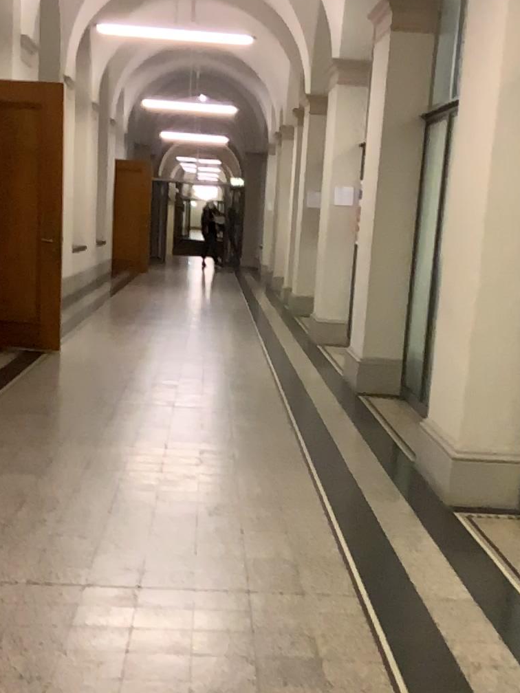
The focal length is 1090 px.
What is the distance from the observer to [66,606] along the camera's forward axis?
3.68 m

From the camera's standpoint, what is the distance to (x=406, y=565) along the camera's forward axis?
438cm

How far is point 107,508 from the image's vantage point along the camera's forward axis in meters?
4.88

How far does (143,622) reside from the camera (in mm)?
3592
